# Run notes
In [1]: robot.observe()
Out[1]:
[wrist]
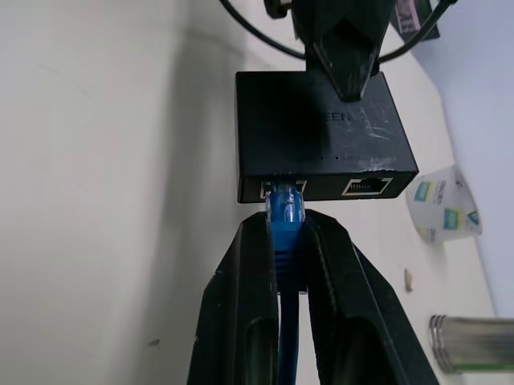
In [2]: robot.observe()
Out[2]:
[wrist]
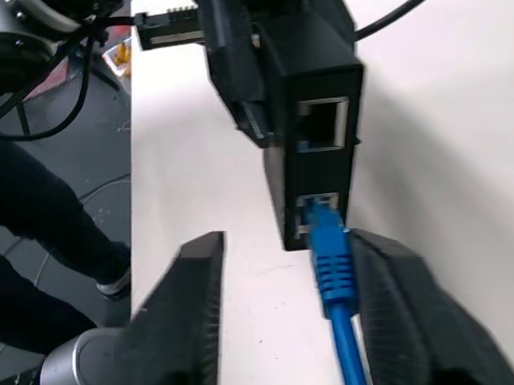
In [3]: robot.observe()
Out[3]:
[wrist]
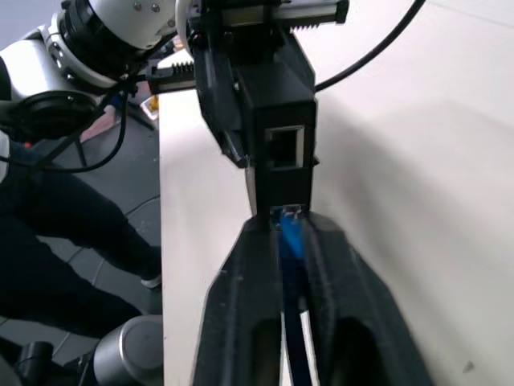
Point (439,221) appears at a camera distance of 8 in.
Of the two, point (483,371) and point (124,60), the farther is point (124,60).
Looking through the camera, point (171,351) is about 9 in away.
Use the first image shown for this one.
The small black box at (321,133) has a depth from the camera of 4 in.
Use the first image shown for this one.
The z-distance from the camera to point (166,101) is 8 in.
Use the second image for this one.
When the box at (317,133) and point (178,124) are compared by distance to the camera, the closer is the box at (317,133).
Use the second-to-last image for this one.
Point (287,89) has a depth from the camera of 4 in.
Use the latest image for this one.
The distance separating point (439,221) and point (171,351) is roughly 8 in.
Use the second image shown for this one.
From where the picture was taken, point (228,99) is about 5 in away.
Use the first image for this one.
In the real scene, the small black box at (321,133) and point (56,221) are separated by 4 in, point to point.
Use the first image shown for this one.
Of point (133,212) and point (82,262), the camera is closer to point (82,262).
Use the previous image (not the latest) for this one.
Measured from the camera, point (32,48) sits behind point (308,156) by 5 in.
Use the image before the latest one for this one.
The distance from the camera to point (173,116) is 15 in.
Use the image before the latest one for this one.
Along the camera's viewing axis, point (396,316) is 3 in out.
